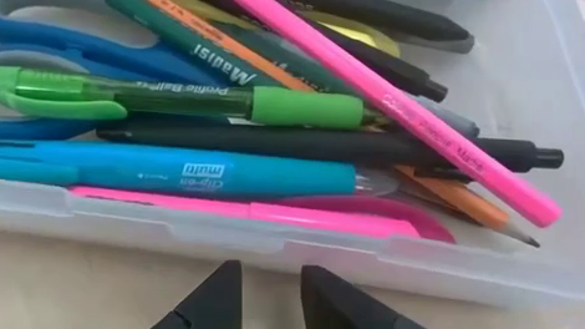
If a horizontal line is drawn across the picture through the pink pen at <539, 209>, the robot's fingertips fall below it.
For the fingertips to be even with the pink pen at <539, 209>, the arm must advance 0.8 inches.
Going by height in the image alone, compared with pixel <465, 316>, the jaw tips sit higher.
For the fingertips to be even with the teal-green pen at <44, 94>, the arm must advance 1.4 inches.
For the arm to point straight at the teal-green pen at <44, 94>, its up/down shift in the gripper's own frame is 1.8 inches up.
